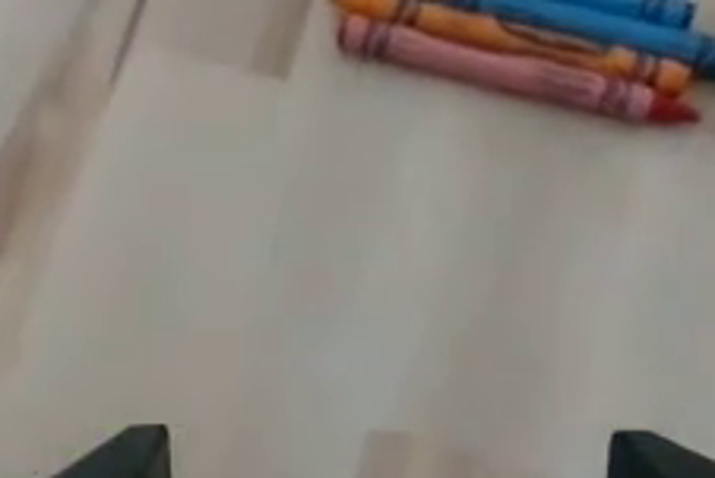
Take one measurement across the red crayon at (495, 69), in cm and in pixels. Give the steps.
Physical span ≈ 9.0 cm
Edges: (341, 32), (698, 118)
Span in the image = √((698 - 341)² + (118 - 32)²) = 367 px
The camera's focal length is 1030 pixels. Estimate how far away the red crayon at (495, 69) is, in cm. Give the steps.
Depth = focal length · physical span / span in the image = 1030 · 9.0 / 367 = 25.3 cm
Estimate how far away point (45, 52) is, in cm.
27.2
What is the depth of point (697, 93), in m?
0.253
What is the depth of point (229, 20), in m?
0.270
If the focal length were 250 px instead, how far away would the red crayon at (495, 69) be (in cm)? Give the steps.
Depth = focal length · physical span / span in the image = 250 · 9.0 / 367 = 6.1 cm
